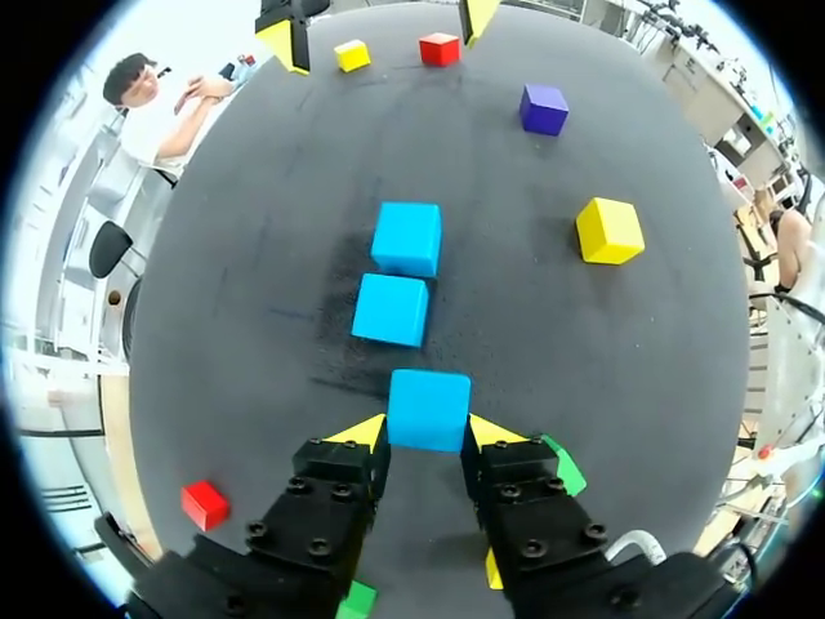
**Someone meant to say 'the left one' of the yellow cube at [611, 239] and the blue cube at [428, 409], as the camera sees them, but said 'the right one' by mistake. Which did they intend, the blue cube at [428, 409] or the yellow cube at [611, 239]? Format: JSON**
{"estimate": "the blue cube"}

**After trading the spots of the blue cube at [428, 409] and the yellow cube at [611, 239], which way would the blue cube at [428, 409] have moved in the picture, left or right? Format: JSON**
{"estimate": "right"}

